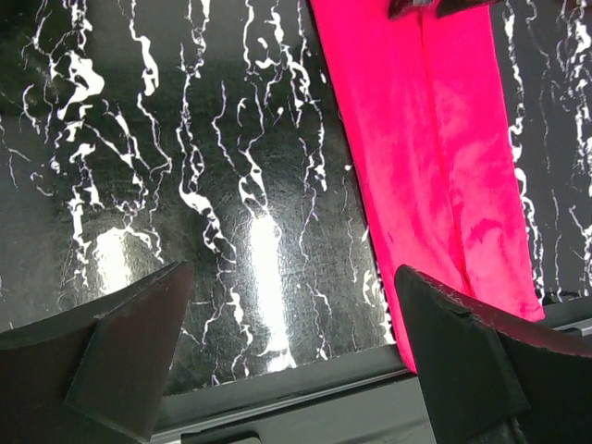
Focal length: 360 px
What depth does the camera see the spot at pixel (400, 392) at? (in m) The camera is 0.397m from the spot at pixel (400, 392).
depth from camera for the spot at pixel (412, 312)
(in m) 0.130m or so.
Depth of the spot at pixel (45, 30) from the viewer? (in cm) Approximately 29.9cm.
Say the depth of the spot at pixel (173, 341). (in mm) It's about 130mm away.
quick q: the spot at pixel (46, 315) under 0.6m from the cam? Yes
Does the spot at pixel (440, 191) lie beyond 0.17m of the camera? Yes
